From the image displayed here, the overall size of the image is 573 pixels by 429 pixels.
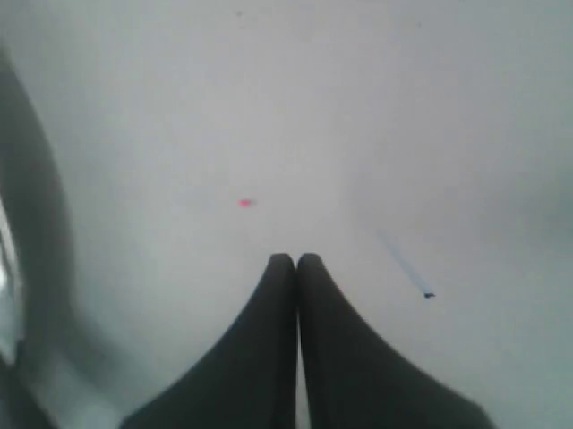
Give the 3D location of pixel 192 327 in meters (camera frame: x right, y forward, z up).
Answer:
(-0.034, 0.164, -0.049)

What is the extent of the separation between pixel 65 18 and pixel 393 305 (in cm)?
14.4

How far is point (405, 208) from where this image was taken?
0.141 m

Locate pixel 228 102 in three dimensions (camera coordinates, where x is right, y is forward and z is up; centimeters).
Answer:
(-1.8, 14.4, 3.0)

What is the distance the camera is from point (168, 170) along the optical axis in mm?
153

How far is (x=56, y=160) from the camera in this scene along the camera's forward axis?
159mm

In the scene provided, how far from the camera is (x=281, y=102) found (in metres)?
0.141

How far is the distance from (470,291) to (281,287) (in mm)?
74

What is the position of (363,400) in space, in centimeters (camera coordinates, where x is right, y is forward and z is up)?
(1.1, 6.0, -2.8)

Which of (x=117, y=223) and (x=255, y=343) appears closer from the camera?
(x=255, y=343)

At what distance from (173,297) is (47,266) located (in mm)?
52

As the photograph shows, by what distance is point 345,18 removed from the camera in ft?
0.438

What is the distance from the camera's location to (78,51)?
0.149 m

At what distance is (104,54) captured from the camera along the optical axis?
14.8 centimetres

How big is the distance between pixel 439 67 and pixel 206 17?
0.240 feet

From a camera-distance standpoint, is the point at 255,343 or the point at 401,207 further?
the point at 401,207

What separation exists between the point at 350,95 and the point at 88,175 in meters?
0.096

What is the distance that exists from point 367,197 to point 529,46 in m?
0.062

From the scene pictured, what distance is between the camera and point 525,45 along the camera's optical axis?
0.125 metres

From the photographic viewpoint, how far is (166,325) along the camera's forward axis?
0.166 meters

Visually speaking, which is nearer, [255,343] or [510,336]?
[255,343]
